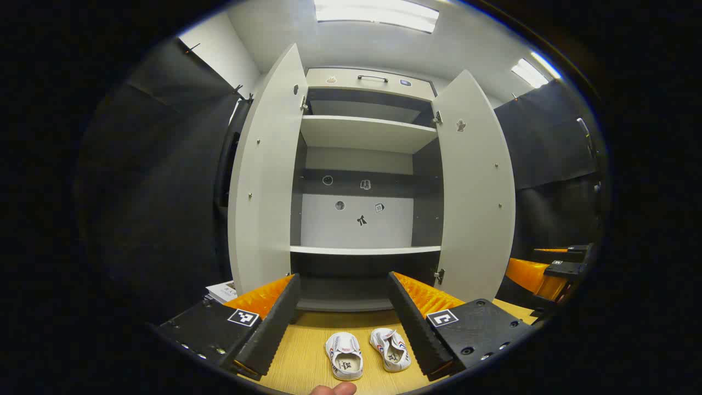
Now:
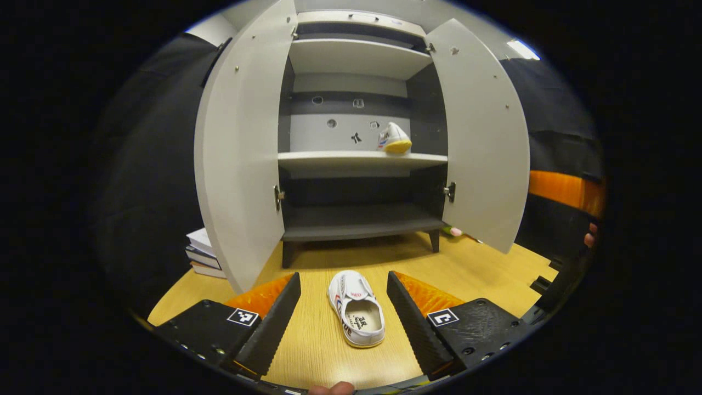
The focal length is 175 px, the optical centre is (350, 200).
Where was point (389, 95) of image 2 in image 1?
[395, 174]
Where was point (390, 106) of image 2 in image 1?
[395, 186]
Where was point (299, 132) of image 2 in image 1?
[309, 212]
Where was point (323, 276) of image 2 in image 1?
[322, 334]
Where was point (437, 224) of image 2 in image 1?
hidden
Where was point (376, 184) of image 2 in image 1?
[378, 261]
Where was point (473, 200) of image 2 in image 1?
[457, 287]
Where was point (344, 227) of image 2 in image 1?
[344, 304]
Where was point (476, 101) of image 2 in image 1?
[472, 196]
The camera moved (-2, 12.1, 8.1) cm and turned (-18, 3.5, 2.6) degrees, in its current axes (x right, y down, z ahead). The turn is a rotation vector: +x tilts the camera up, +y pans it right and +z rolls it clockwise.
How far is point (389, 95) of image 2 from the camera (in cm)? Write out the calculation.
In image 1: (395, 174)
Lens distortion: too large to triangulate
Depth by eye ≈ 59.0 cm
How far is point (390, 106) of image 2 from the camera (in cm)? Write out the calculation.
In image 1: (395, 186)
Lens distortion: too large to triangulate
Depth by eye ≈ 60.5 cm
